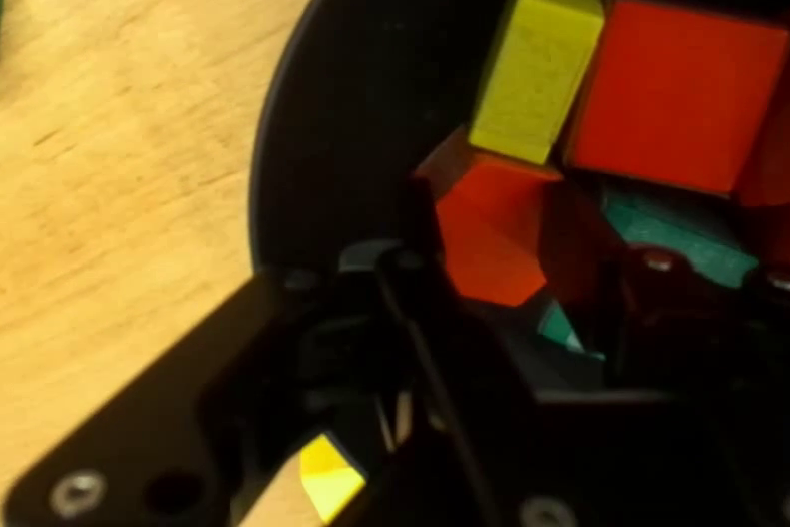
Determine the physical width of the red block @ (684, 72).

About 3.9 cm.

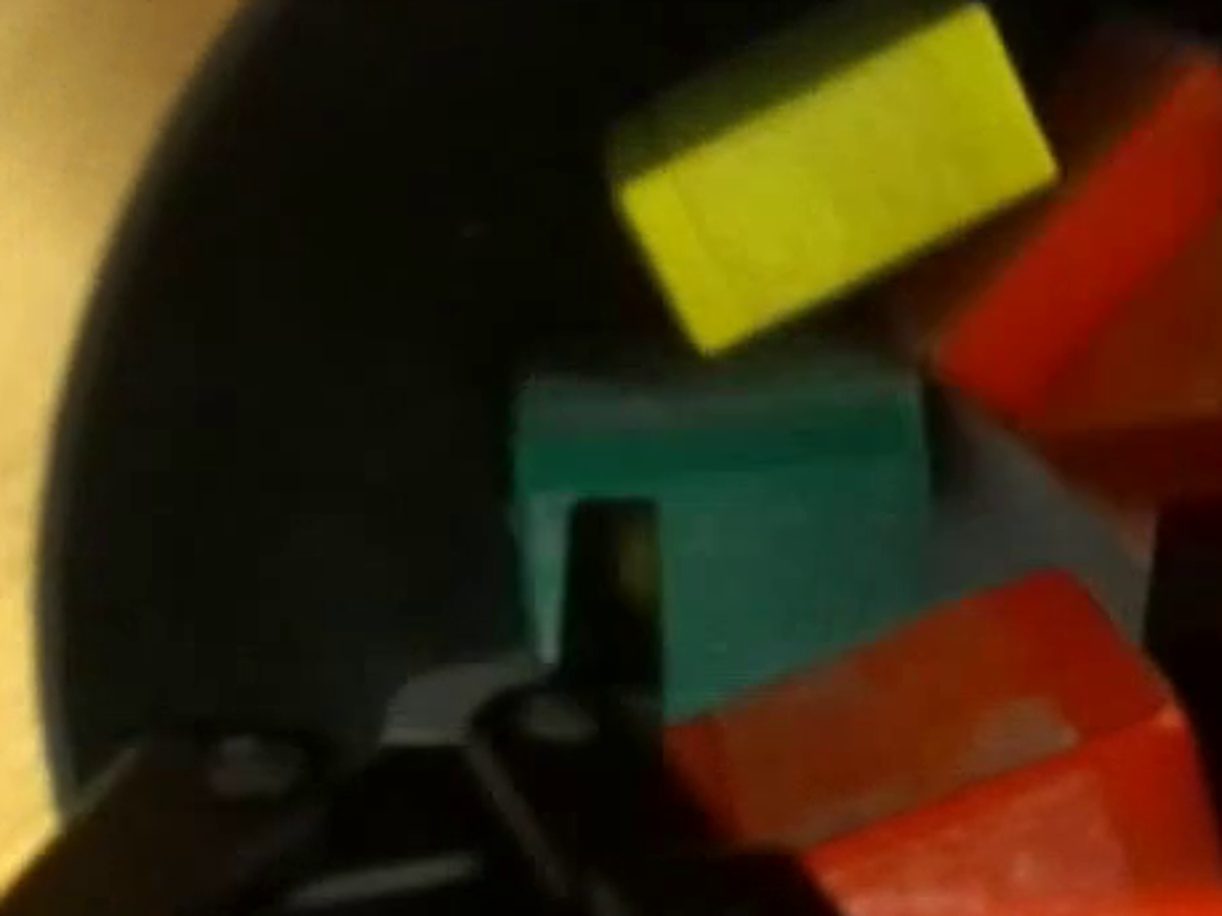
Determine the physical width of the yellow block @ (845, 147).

About 2.5 cm.

